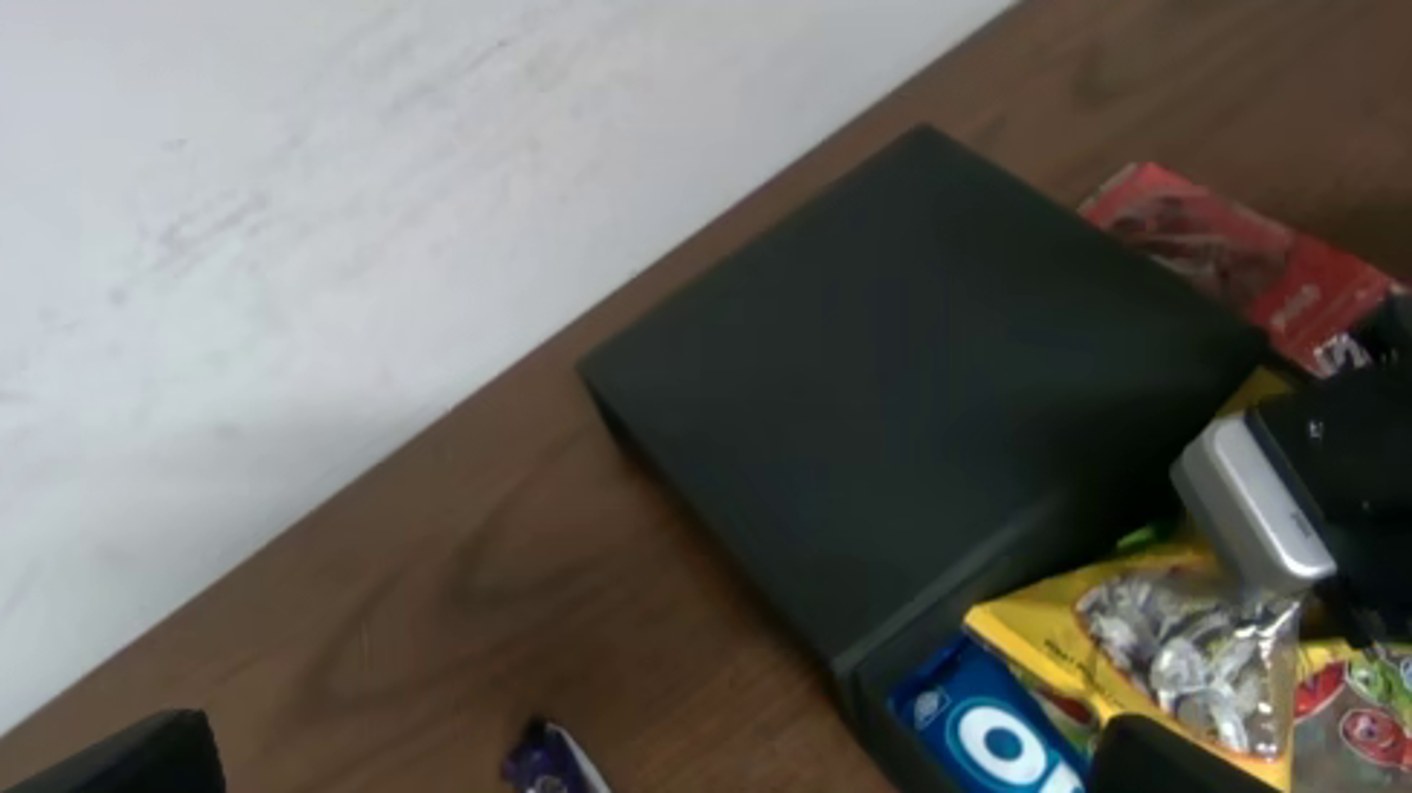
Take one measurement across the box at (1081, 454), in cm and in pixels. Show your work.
Physical size: about 19.9 cm
Edge pixels: (822, 661), (1246, 324)
Size in pixels = sqrt((1246 - 822)^2 + (661 - 324)^2) = 542 px
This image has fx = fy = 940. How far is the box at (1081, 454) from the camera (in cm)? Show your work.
Depth = focal length * physical size / size in pixels = 940 * 19.9 / 542 = 34.5 cm
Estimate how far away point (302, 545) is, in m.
0.499
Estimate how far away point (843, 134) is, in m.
0.568
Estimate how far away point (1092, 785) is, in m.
0.095
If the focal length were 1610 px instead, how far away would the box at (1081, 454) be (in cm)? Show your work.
Depth = focal length * physical size / size in pixels = 1610 * 19.9 / 542 = 59.1 cm
